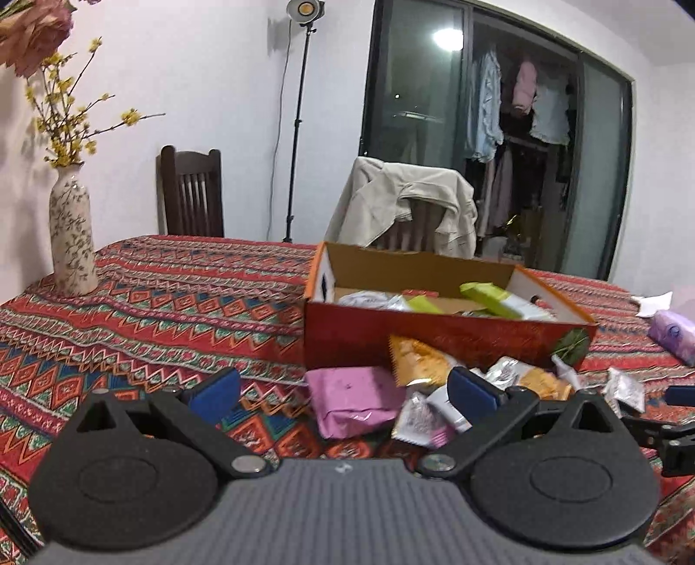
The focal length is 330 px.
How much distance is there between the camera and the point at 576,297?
1.942ft

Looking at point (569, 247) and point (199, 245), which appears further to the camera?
point (569, 247)

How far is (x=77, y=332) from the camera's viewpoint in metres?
0.279

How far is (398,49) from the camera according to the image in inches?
66.85

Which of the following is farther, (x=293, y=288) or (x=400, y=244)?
(x=400, y=244)

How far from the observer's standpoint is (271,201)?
1.784 metres

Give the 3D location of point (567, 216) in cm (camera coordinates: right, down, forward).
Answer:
(175.8, -57.9, 208.4)

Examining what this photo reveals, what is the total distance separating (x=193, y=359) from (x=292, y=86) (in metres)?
1.782

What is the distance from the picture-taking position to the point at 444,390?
224 millimetres

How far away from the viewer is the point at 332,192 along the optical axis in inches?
74.20

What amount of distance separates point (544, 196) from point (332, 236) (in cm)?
340.3

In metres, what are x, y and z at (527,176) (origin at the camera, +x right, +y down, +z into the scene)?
(2.177, -1.354, 3.280)

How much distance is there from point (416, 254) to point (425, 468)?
0.447 m

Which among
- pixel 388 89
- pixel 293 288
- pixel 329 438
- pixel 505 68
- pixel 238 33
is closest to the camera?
pixel 329 438

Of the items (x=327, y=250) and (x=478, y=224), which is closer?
(x=327, y=250)

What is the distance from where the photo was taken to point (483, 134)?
7.497 ft

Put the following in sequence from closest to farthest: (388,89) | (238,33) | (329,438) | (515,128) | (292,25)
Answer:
(329,438) < (238,33) < (292,25) < (388,89) < (515,128)

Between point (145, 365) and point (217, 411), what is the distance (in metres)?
0.208

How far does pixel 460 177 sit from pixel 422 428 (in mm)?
1195

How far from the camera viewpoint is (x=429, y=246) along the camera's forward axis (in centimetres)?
128.1

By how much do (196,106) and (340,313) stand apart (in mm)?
990

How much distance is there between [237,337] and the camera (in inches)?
13.12

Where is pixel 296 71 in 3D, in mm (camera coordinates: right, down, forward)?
(-280, -1249, 1542)
